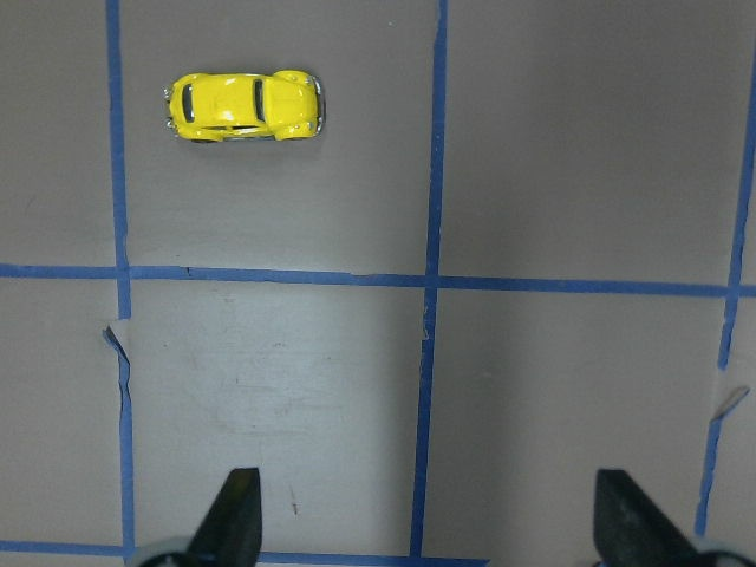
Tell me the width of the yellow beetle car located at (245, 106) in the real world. The physical width of the yellow beetle car located at (245, 106) comes out to 4.3 centimetres.
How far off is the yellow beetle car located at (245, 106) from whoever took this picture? The camera is separated from the yellow beetle car located at (245, 106) by 38.4 centimetres.
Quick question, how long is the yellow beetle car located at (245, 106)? The estimate for the length of the yellow beetle car located at (245, 106) is 11.2 centimetres.
